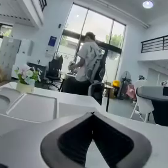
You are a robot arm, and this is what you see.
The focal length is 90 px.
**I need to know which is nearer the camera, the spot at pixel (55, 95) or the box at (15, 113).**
the box at (15, 113)

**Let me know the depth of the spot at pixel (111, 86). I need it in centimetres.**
471 centimeters

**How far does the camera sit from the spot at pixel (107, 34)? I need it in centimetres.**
441 centimeters

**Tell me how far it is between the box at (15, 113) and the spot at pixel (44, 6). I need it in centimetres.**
498 centimeters

